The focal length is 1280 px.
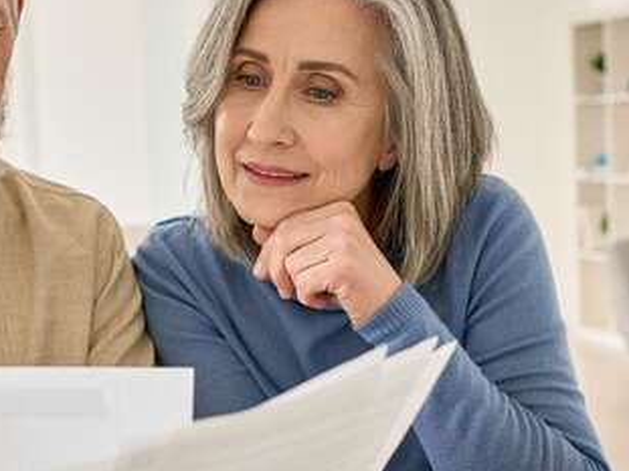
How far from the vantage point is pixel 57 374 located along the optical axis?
2.38 ft

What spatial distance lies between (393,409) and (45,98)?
19.0 feet

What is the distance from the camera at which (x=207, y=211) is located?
4.90ft

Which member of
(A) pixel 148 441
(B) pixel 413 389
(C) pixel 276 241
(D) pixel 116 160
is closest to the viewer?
(A) pixel 148 441

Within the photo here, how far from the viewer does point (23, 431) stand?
722 millimetres

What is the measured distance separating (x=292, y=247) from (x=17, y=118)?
5.28 meters

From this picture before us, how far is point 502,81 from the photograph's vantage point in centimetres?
712

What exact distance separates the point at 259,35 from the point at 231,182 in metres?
0.17

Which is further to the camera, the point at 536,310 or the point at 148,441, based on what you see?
the point at 536,310

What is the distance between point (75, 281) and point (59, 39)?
16.7 feet

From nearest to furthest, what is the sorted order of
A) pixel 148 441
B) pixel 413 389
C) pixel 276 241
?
pixel 148 441
pixel 413 389
pixel 276 241

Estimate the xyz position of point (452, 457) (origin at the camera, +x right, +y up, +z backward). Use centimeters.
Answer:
(14, -22, -130)

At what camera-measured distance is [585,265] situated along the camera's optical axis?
7056 mm

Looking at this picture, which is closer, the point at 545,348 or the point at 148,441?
the point at 148,441

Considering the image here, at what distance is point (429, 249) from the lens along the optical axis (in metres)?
1.46

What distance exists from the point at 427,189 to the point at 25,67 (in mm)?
5160

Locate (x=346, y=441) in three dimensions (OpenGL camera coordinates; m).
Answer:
(0.02, -0.13, -0.78)

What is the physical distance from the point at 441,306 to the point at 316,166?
223mm

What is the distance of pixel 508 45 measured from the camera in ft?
23.3

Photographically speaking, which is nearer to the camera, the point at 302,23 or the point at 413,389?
the point at 413,389

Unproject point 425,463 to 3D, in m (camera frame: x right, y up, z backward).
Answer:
(0.12, -0.25, -1.43)

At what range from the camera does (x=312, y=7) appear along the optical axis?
1.41 meters

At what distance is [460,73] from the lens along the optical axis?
1.47 m
